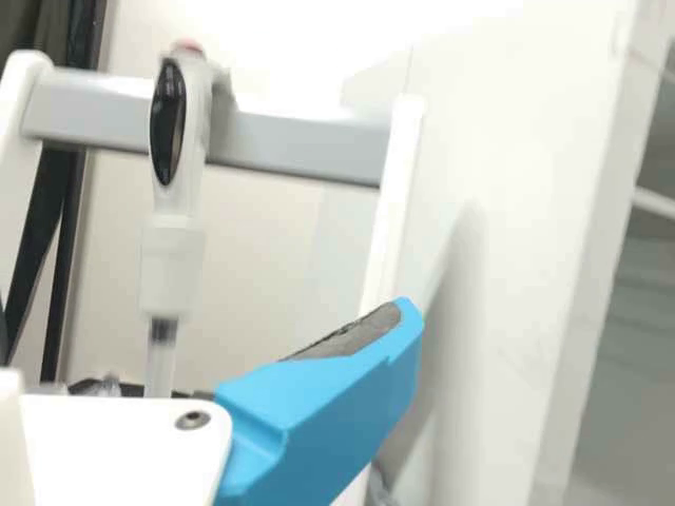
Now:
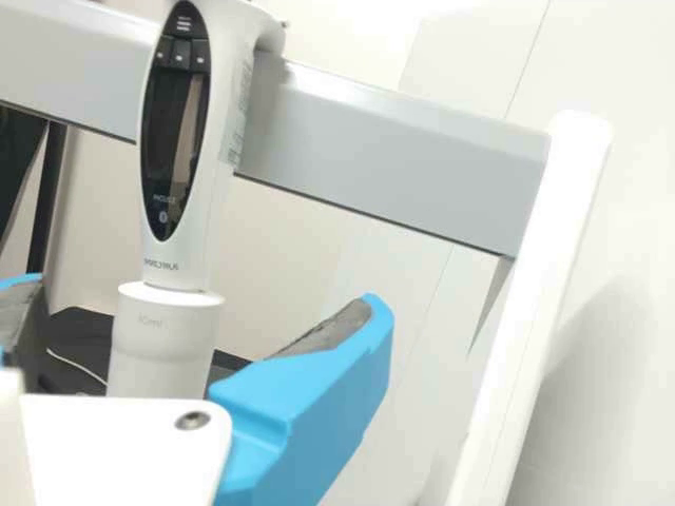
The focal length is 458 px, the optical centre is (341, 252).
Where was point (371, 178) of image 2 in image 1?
[291, 153]
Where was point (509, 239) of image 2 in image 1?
[377, 176]
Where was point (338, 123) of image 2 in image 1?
[267, 124]
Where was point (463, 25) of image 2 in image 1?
[369, 74]
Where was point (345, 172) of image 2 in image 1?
[275, 151]
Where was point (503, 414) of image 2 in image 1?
[384, 273]
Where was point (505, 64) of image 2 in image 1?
[395, 93]
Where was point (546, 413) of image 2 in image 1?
[444, 307]
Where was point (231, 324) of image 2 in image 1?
[236, 370]
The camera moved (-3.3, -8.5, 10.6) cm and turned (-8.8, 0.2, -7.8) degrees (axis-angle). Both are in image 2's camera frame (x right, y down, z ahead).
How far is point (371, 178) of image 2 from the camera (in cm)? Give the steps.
In image 1: (291, 153)
Lens distortion: small
With the camera's turn undone = (291, 153) rotated by (8.8, -0.2, 7.8) degrees = (306, 70)
Parallax in y = 70 - 178 = -108 px
Pixels from centre = 70 - 252 = -182 px
Depth = (focal length · move down - pixels from centre · move ahead) / parallax = (458 · (-8.5) - (-182) · 10.6) / (-108) = (-3893 - (-1929.2)) / (-108) = -1963.8 / (-108) = 18.2 cm
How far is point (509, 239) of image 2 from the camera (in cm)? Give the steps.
In image 1: (377, 176)
Lens distortion: small
With the camera's turn undone = (377, 176) rotated by (8.8, -0.2, 7.8) degrees = (392, 107)
Parallax in y = 107 - 239 = -132 px
Pixels from centre = 107 - 252 = -145 px
Depth = (focal length · move down - pixels from centre · move ahead) / parallax = (458 · (-8.5) - (-145) · 10.6) / (-132) = (-3893 - (-1537)) / (-132) = -2356 / (-132) = 17.8 cm
